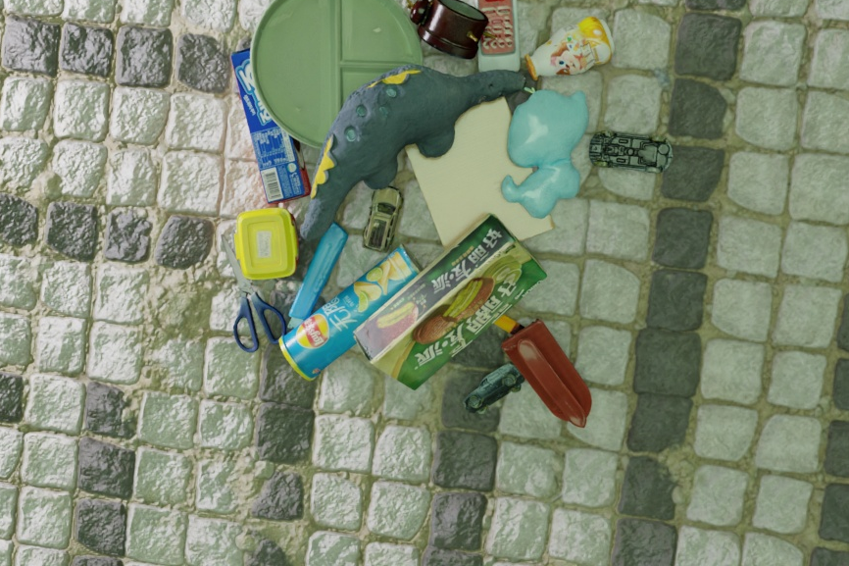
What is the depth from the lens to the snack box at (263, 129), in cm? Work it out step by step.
Opposite edges: (247, 47), (286, 200)
True span parallel to the image plane ≈ 21.1 cm
Span in pixels = √((286 − 247)² + (200 − 47)²) = 158 px
Focal length ≈ 900 px
Depth = focal length × true span / span in pixels = 900 × 21.1 / 158 = 120.2 cm
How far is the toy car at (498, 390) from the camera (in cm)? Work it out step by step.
Opposite edges: (464, 407), (520, 373)
True span parallel to the image plane ≈ 8.7 cm
Span in pixels = √((520 − 464)² + (407 − 373)²) = 66 px
Depth = focal length × true span / span in pixels = 900 × 8.7 / 66 = 118.6 cm
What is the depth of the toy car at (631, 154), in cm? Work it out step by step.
Opposite edges: (588, 147), (673, 156)
True span parallel to the image plane ≈ 11.1 cm
Span in pixels = √((673 − 588)² + (156 − 147)²) = 85 px
Depth = focal length × true span / span in pixels = 900 × 11.1 / 85 = 117.5 cm
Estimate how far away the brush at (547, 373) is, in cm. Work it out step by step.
Opposite edges: (514, 327), (586, 423)
True span parallel to the image plane ≈ 15.5 cm
Span in pixels = √((586 − 514)² + (423 − 327)²) = 120 px
Depth = focal length × true span / span in pixels = 900 × 15.5 / 120 = 116.2 cm
